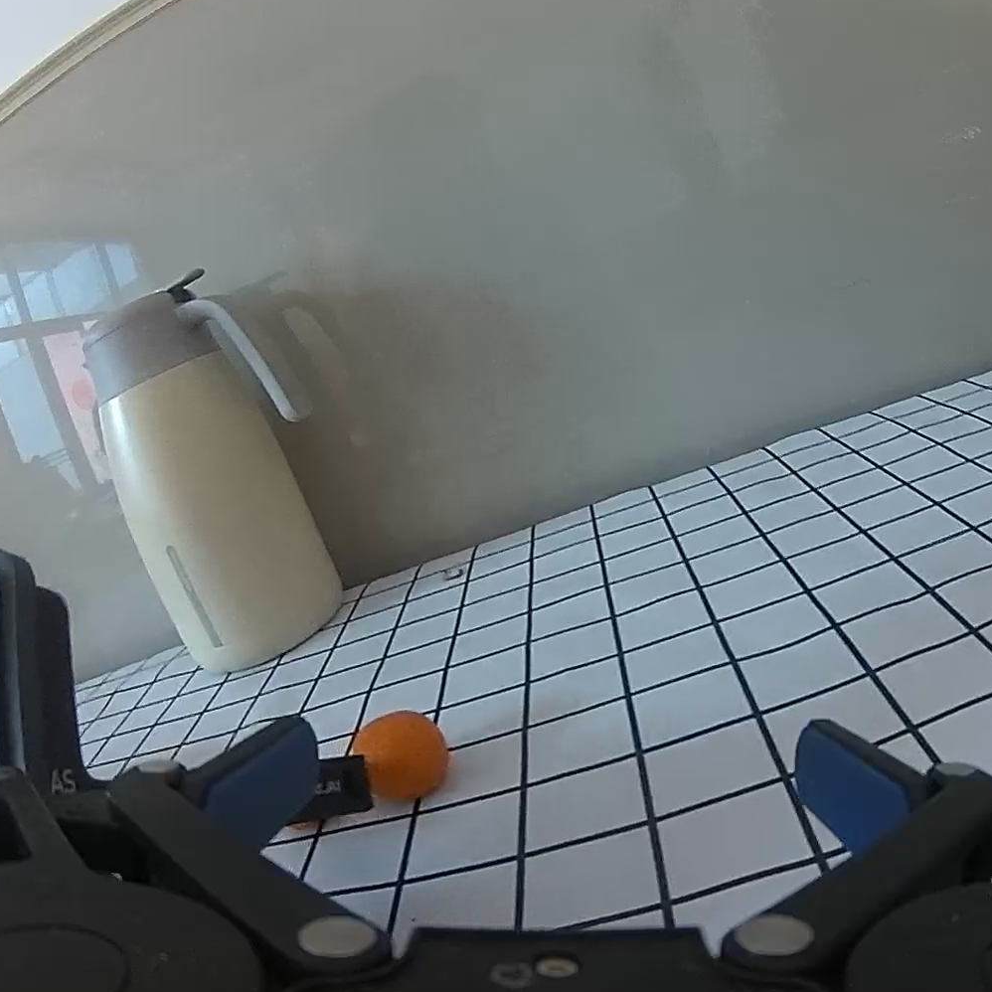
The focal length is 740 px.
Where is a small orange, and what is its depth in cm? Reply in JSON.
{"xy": [403, 746], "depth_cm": 28.3}
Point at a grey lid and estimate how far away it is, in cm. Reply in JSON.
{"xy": [148, 339], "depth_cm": 43.4}
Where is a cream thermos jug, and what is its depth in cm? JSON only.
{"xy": [242, 572], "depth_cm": 47.6}
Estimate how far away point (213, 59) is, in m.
0.461
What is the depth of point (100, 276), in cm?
51.6
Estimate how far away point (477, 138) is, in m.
0.494
